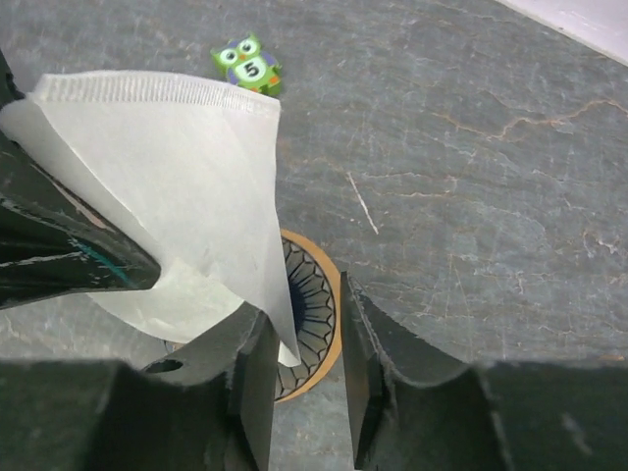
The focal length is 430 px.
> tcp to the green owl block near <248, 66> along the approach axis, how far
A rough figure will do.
13 inches
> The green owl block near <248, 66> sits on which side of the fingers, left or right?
left
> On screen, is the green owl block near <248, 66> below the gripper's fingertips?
no
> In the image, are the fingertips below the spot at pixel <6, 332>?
no
